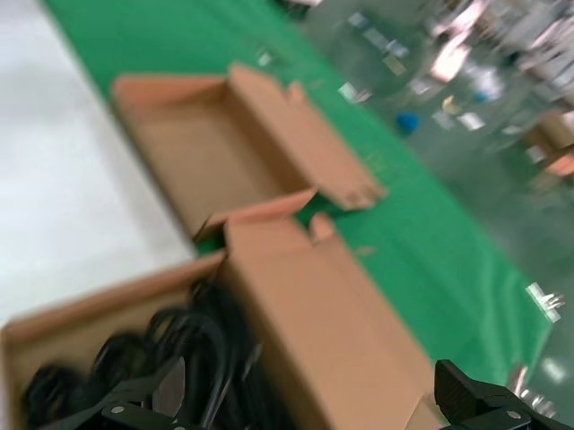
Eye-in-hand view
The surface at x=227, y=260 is 51 mm above the table.
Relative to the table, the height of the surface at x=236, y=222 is 38 mm.
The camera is 337 mm above the table.
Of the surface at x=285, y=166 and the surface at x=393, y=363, the surface at x=393, y=363 is lower.
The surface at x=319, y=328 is 33 mm above the table.
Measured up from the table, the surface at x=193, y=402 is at 50 mm.
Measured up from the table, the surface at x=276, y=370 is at 32 mm.
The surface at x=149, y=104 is 0 mm above the table.
